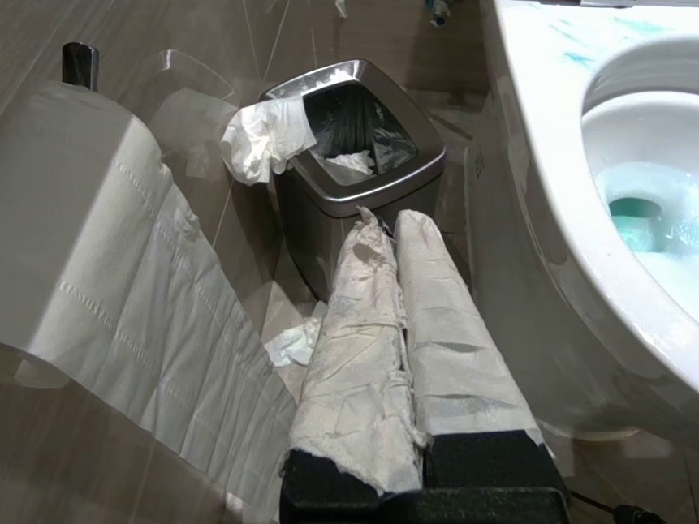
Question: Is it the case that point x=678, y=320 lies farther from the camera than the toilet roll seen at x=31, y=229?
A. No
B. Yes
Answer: B. Yes

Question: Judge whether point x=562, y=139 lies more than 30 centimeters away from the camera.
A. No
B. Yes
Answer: B. Yes

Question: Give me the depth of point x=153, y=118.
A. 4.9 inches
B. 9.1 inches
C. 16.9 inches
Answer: C. 16.9 inches

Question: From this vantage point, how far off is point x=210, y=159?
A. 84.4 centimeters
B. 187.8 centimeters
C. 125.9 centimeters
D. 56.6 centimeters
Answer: D. 56.6 centimeters

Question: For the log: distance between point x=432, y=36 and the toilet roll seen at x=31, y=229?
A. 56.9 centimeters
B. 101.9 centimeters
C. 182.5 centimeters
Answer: B. 101.9 centimeters

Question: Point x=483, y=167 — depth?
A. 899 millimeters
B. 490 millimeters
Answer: A. 899 millimeters

